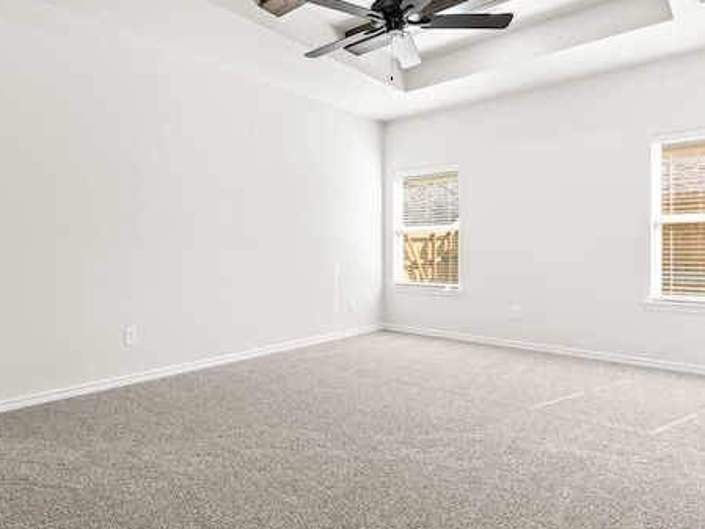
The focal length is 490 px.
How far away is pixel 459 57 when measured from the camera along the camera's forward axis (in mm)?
4747

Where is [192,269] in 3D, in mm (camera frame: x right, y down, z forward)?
(-1381, 39, 4108)

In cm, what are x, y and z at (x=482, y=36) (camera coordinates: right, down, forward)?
(115, -206, 453)

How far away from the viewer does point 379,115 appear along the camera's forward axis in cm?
593

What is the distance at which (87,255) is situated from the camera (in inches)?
133

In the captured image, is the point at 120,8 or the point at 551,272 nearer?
the point at 120,8

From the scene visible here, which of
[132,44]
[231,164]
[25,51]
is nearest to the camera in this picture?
[25,51]

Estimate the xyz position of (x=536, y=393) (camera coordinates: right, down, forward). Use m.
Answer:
(1.29, 0.91, 3.75)

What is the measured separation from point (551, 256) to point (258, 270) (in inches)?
114

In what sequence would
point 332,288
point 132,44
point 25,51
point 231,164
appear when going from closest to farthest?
point 25,51 < point 132,44 < point 231,164 < point 332,288

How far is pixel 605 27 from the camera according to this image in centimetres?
400

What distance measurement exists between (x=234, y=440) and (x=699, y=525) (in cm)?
202

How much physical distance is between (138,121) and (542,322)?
4.21 metres

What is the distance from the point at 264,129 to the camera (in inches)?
186

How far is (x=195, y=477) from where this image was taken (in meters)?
2.20

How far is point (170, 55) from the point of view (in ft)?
12.6

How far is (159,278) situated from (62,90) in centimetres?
156

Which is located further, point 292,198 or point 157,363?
point 292,198

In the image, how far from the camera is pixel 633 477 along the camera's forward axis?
2446 millimetres

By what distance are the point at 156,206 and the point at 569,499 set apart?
3.29 meters

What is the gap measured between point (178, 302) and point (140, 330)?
1.31 ft

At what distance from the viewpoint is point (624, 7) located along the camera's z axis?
3.93m

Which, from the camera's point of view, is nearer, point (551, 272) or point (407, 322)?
point (551, 272)
